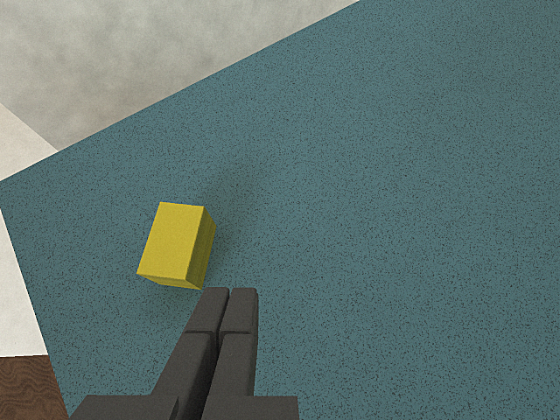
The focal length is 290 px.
From where the picture was taken, pixel (373, 78) is about 39.9 cm away.
Pixel (362, 149) and the block near (178, 246) differ in depth, and the closer of them is the block near (178, 246).
The camera sees pixel (106, 200) at a depth of 33.2 cm.
The camera sees pixel (7, 217) at a depth of 32.7 cm.
In camera coordinates, pixel (8, 282) has a depth of 122.5 cm.
Pixel (314, 151) is at a depth of 35.2 cm.
Relative to the camera, pixel (332, 112) sits at a depth of 37.6 cm.
From the block near (178, 246) to pixel (332, 112) it is 25.3 cm.
